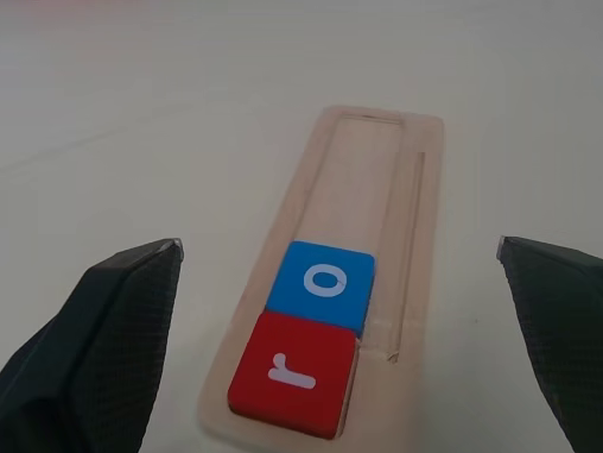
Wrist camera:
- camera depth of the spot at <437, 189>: 0.20 m.
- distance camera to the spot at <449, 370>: 0.14 m.
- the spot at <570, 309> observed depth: 0.08 m.
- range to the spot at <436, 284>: 0.16 m.
